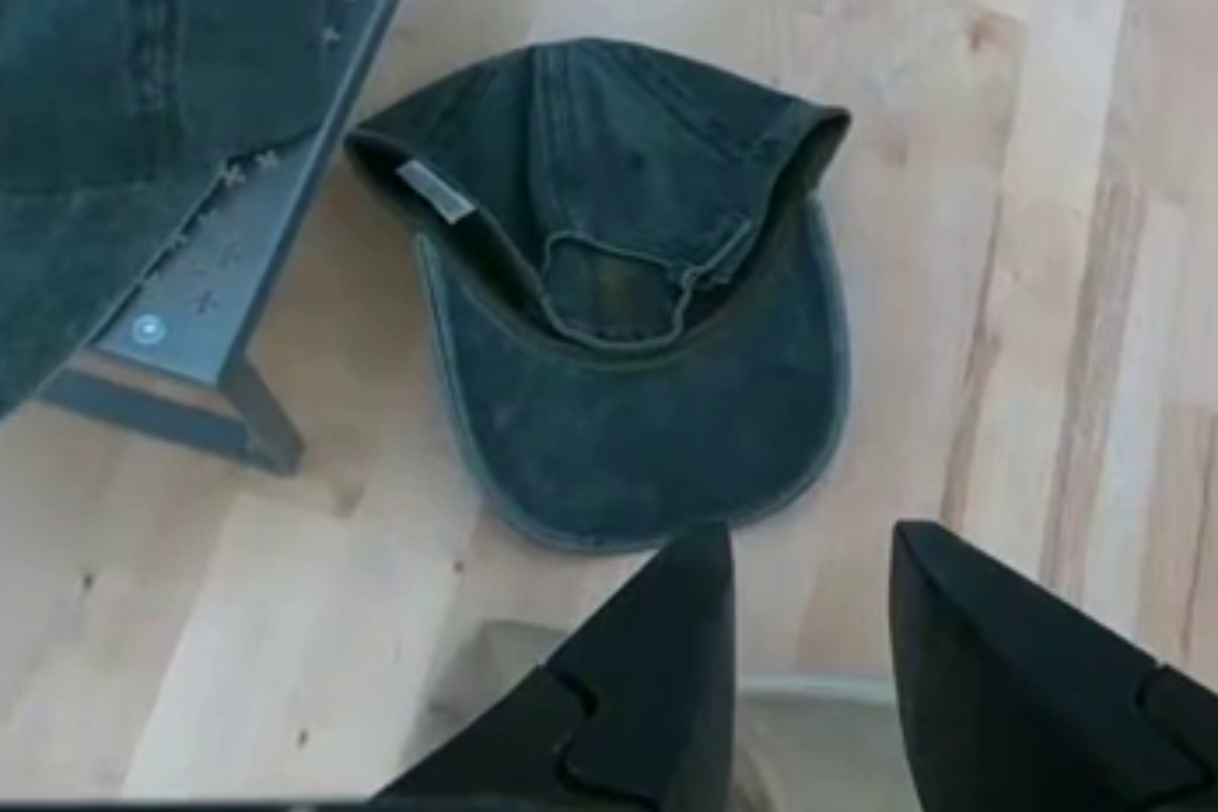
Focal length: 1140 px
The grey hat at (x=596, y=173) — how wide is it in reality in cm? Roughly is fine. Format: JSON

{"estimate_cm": 17}

